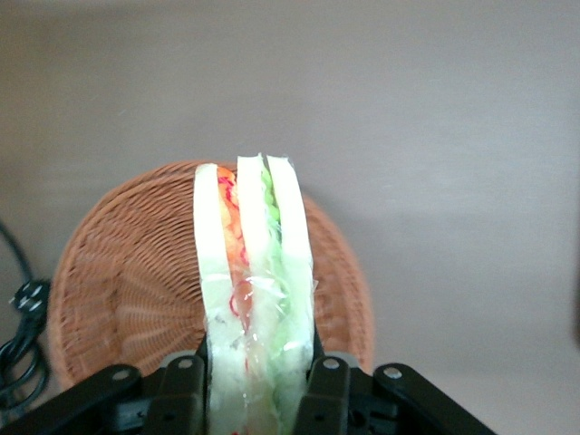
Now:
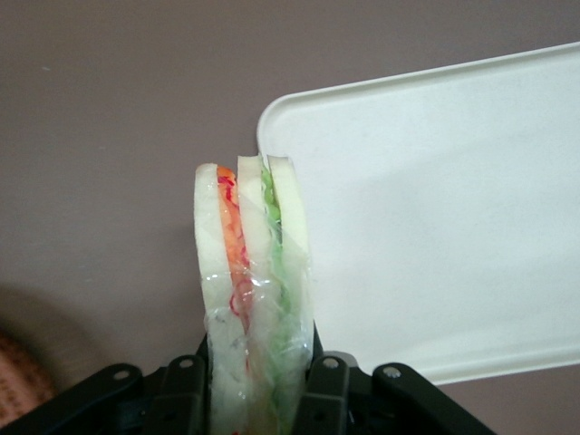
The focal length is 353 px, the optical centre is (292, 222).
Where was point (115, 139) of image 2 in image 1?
[452, 72]
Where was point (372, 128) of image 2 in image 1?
out of view
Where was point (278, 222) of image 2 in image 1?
moved
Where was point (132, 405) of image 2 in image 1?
on the gripper
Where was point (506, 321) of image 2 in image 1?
out of view
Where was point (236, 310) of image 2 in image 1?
moved
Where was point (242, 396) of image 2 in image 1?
moved
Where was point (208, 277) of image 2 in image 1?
moved
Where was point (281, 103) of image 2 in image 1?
out of view
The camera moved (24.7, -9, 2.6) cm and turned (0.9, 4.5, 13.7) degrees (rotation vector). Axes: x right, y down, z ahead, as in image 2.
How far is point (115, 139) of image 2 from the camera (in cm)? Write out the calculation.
Same point in image 1: (452, 72)
Lens distortion: small
Corrected for the turn = (452, 72) rotated by (-0.9, -4.5, -13.7) degrees = (381, 53)
Parallax in x = 381 - 115 = 266 px
Pixels from centre = 381 - 292 = 89 px
Depth = (focal length * move right - pixels from centre * move ahead) / parallax = (353 * 24.7 - 89 * 2.6) / 266 = (8719.1 - 231.4) / 266 = 8487.7 / 266 = 31.9 cm
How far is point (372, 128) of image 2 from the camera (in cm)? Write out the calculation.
Same point in image 1: out of view, so can't triangulate
Depth ≈ 30.5 cm
